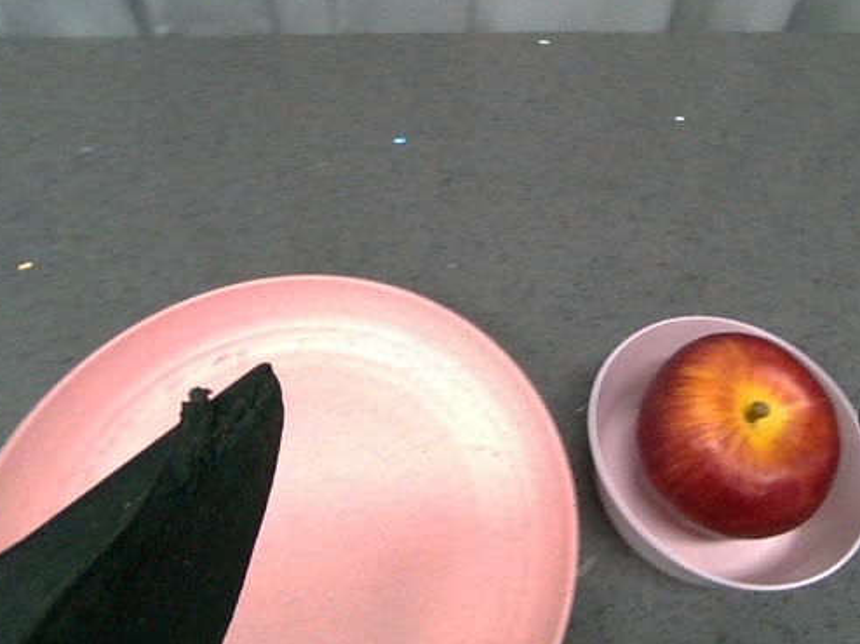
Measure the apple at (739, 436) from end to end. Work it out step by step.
True span ~ 7.9 cm
Edges: (680, 516), (797, 360)
Span in pixels = sqrt((797 - 680)**2 + (516 - 360)**2) = 195 px
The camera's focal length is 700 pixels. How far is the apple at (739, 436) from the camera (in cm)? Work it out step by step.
Distance from the camera = focal length * true span / span in pixels = 700 * 7.9 / 195 = 28.4 cm
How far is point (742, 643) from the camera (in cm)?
28.0
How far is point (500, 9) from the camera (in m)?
0.539
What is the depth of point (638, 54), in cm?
57.0
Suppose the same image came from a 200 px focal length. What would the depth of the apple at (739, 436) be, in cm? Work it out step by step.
Distance from the camera = focal length * true span / span in pixels = 200 * 7.9 / 195 = 8.1 cm
